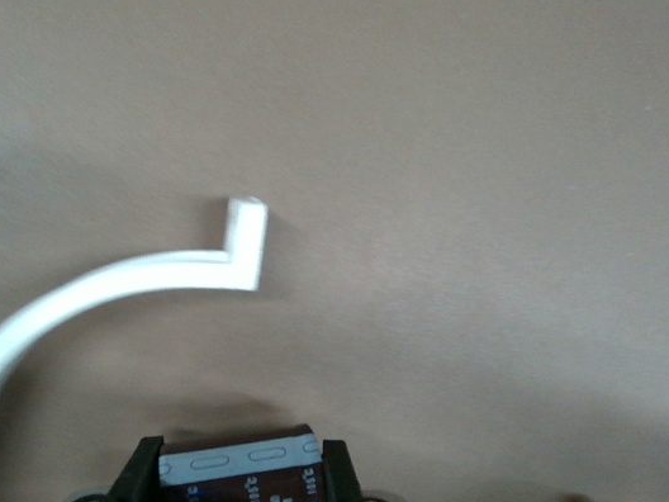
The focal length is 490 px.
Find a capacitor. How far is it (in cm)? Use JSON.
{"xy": [241, 488], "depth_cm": 13.2}
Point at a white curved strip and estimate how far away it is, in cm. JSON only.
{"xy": [56, 317], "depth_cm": 12.7}
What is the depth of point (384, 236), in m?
0.169
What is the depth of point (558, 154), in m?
0.178
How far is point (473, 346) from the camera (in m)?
0.180
